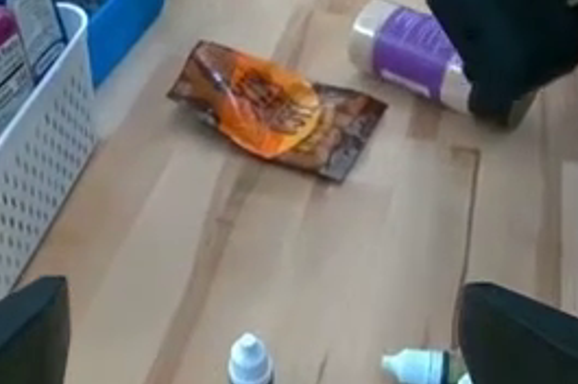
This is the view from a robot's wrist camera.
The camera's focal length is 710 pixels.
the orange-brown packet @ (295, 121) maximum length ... 4.7 in
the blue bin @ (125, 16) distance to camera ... 19.3 in
